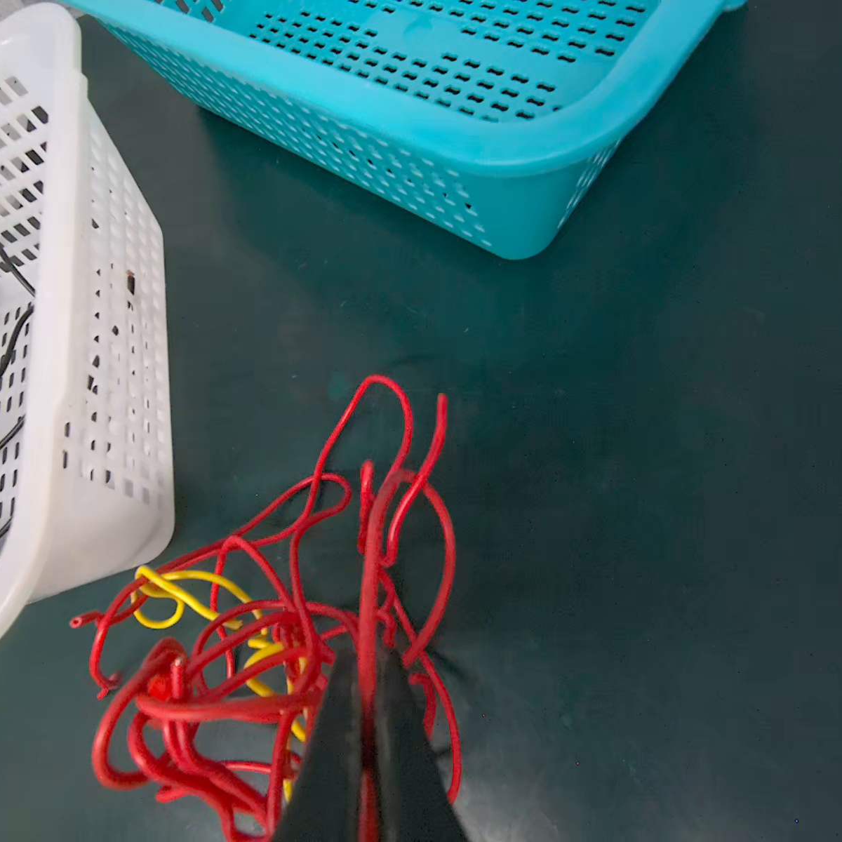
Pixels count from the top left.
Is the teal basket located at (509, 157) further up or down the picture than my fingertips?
In the picture, the teal basket located at (509, 157) appears further up.
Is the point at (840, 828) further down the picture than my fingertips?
Yep.
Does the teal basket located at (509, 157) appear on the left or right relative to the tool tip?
Right, as far as I can tell.
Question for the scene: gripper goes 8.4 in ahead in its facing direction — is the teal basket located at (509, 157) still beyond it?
nope
